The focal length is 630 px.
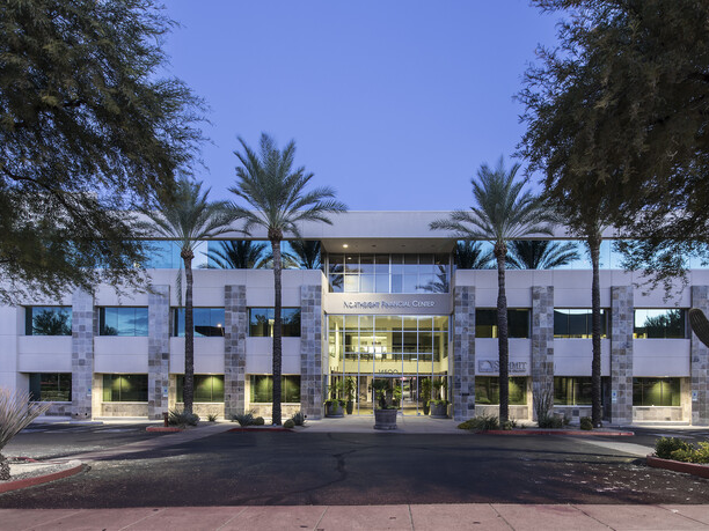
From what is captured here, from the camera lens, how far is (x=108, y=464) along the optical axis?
15.9m

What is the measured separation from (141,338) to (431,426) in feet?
54.2

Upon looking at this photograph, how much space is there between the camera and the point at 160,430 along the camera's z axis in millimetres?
27893

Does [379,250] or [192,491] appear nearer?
[192,491]

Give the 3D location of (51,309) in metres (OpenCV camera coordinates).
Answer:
(-17.15, 2.50, 36.37)

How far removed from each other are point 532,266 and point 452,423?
31.4ft

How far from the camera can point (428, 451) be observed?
18653mm

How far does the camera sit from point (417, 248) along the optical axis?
35997 millimetres

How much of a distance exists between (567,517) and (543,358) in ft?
83.6

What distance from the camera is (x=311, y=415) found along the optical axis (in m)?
33.6

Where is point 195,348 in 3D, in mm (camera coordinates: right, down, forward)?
(-8663, 4560, 34643)

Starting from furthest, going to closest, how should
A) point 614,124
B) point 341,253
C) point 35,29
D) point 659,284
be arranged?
point 341,253 → point 659,284 → point 35,29 → point 614,124

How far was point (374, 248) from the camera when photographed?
3620 centimetres

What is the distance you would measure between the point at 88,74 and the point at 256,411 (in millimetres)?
25241

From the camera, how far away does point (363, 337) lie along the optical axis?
120 ft

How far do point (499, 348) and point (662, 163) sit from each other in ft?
69.8

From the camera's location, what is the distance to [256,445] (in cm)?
2106

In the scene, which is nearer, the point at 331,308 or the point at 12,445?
the point at 12,445

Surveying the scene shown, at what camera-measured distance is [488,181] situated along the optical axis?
29.7 meters

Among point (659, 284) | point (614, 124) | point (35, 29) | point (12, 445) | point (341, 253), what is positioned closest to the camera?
point (614, 124)

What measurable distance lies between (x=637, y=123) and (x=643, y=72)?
0.82 metres

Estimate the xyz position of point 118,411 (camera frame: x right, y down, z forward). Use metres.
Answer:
(-13.04, 8.11, 35.40)

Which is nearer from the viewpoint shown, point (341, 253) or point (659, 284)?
point (659, 284)
